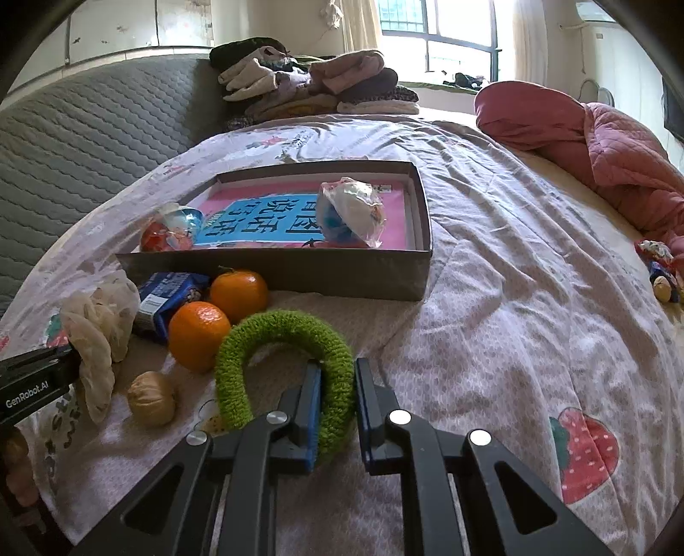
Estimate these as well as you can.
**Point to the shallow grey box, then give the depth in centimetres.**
<325, 273>, 16.7 cm

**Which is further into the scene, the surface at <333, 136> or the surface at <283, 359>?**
the surface at <333, 136>

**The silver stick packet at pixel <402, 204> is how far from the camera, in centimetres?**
I'd need a view that shows the silver stick packet, and this one doesn't.

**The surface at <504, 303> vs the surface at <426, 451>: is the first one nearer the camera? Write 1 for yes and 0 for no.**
0

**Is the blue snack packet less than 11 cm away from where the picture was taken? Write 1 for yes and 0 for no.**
0

